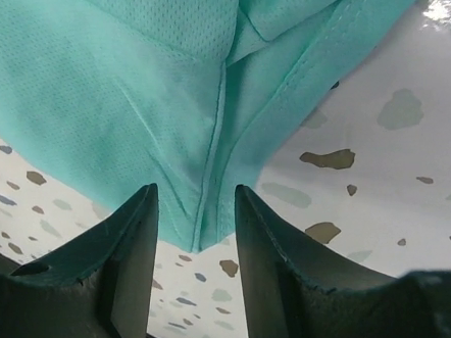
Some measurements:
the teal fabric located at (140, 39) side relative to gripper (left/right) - left
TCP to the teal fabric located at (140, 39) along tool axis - 1.5 cm
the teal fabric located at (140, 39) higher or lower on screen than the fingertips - higher
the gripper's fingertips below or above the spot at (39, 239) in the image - above
